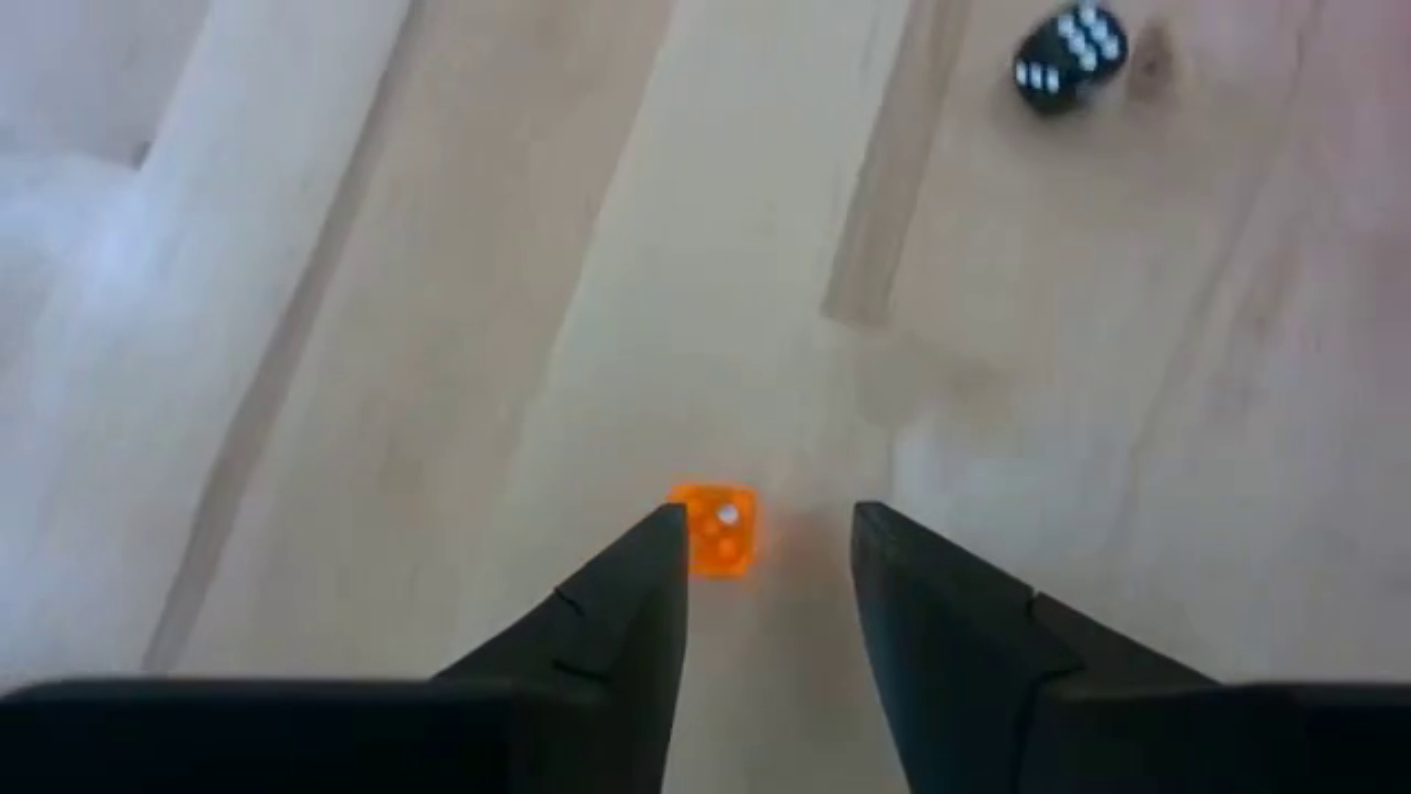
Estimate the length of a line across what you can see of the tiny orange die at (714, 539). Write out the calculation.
Physical size ≈ 1.5 cm
Opposite edges: (714, 484), (714, 578)
Apparent size = 578 - 484 = 94 px
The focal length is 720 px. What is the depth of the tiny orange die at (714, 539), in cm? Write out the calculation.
Depth = focal length * physical size / apparent size = 720 * 1.5 / 94 = 11.5 cm
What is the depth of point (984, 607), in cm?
7.1
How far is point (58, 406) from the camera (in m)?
0.127
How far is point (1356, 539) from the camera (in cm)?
12.1
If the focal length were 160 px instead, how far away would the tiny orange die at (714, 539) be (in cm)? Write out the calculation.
Depth = focal length * physical size / apparent size = 160 * 1.5 / 94 = 2.6 cm
